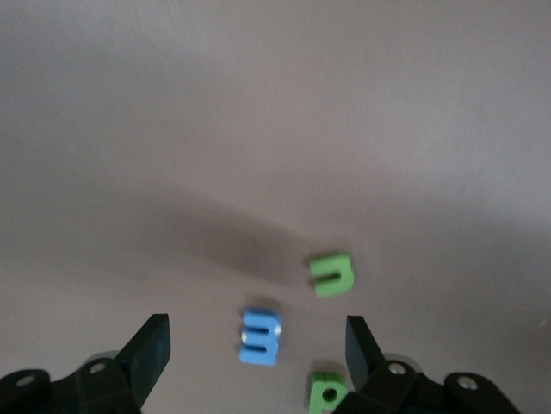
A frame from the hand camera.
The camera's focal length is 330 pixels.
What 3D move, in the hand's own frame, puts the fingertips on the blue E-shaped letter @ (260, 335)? Left by 0.1 centimetres, down by 2.1 centimetres, forward by 4.5 centimetres.
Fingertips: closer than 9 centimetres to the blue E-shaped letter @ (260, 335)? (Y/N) Y.
